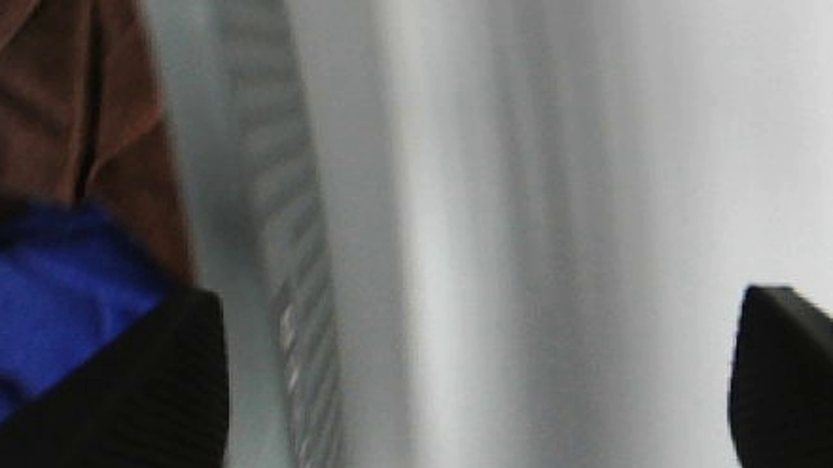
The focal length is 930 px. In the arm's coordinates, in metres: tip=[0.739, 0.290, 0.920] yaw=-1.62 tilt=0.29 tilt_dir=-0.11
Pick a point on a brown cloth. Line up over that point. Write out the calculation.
Brown cloth: at (61, 99)
Spot straight below the gripper: (455, 165)
Offset right in the picture ≈ -0.108 m
Offset up in the picture ≈ 0.024 m
Picture right, in the arm's axes = (cos(yaw), sin(yaw)) = (cos(-1.62), sin(-1.62)) = (-0.049, -0.999)
Picture up, in the arm's axes = (-sin(yaw), cos(yaw)) = (0.999, -0.049)
Move = offset right × picture right + offset up × picture up = -0.108 × (-0.049, -0.999) + 0.024 × (0.999, -0.049) = (0.029, 0.107) m
Target = tip + move = (0.739, 0.290) + (0.029, 0.107) = (0.768, 0.397) m
Distance to move = √(0.029² + 0.107²) = 0.111 m
Already lined up (within 0.02 m)? 0.111 ≥ 0.02, so no
